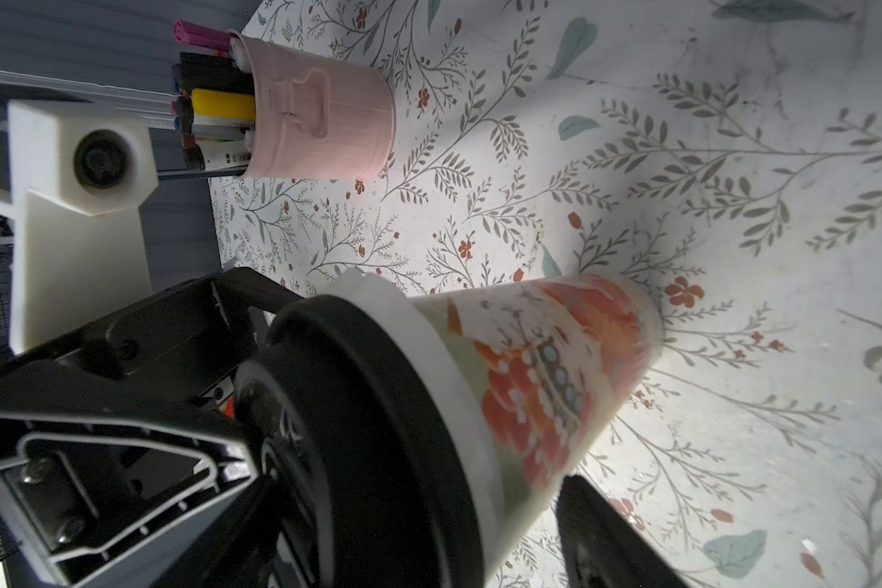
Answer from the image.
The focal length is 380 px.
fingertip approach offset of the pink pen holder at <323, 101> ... 23.8 cm
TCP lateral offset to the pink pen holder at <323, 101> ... left 7.7 cm
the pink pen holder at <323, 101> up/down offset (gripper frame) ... up 7.4 cm
